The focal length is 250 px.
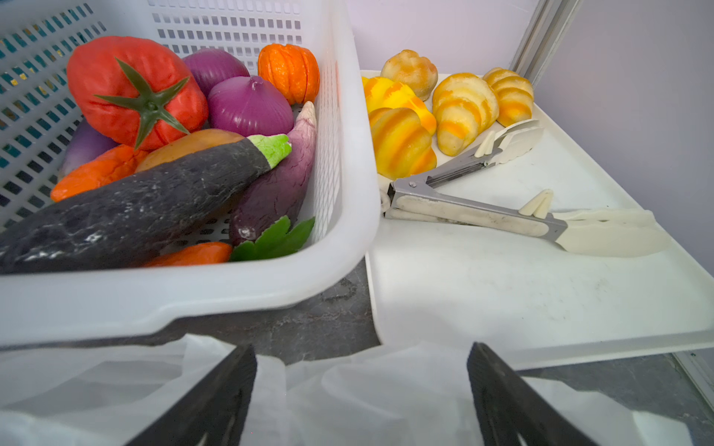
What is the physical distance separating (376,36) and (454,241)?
0.318 meters

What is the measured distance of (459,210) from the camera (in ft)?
0.636

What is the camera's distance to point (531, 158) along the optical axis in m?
0.285

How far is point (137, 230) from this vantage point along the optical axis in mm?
124

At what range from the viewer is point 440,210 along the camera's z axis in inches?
7.65

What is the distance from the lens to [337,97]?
0.520ft

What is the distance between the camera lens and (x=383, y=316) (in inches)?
6.40

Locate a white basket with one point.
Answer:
[193,301]

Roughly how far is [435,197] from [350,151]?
3.81 inches

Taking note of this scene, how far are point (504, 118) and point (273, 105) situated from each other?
0.279 metres

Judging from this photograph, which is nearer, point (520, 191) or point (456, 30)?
point (520, 191)

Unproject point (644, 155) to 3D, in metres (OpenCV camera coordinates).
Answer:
(0.283, -0.054, 0.248)

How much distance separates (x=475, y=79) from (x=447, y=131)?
0.266ft

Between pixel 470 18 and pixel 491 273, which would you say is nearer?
pixel 491 273

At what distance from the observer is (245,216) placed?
0.514 ft

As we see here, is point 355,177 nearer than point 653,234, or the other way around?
point 355,177

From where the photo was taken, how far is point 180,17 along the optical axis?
0.944 feet

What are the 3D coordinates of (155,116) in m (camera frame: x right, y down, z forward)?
(-0.146, -0.065, 0.179)

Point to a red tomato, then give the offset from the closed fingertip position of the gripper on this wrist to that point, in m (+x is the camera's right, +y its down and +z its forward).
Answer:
(135,89), offset (-0.150, -0.129, 0.074)
